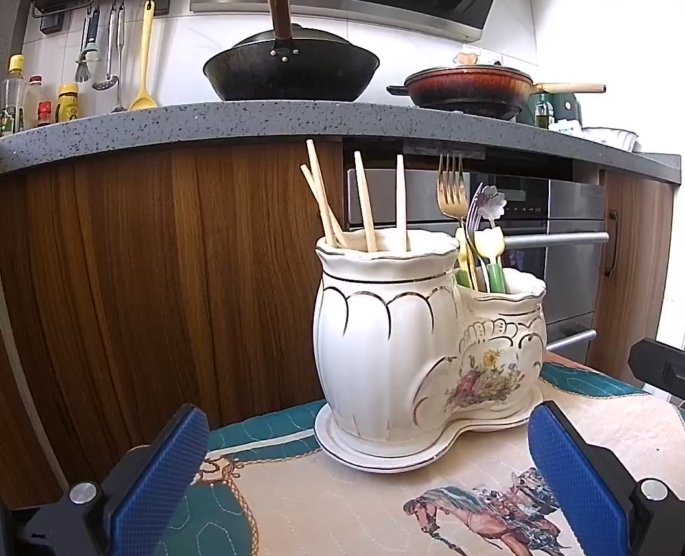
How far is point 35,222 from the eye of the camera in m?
0.37

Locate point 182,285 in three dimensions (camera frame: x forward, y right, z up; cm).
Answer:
(45.9, -19.5, -0.8)

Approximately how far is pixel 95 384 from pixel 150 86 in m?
0.77

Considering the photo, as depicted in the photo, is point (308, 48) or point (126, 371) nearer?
point (126, 371)

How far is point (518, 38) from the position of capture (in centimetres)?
121.2

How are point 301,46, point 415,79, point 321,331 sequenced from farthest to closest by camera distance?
point 415,79 > point 301,46 > point 321,331

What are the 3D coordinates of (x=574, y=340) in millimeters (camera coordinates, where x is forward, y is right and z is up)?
(705, 469, -122)

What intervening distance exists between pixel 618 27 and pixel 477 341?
135.5 cm

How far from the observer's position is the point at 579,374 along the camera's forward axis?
13.75 inches

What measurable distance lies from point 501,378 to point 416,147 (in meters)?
0.51

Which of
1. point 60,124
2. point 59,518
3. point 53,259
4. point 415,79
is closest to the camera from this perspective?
point 59,518

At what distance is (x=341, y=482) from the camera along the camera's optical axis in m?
0.24

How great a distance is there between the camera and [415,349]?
20.7 centimetres

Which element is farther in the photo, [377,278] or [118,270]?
[118,270]

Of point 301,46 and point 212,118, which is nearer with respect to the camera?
point 212,118

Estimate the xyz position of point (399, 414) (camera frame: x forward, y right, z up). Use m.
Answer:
(0.218, 0.032, -0.078)

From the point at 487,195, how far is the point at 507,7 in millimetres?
1394

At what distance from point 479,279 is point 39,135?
1.577 feet

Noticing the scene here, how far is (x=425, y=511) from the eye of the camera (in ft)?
0.68

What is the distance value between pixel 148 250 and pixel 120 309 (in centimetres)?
8.1

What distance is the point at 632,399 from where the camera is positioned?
0.29m

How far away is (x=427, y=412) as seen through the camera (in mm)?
225

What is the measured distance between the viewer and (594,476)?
6.5cm
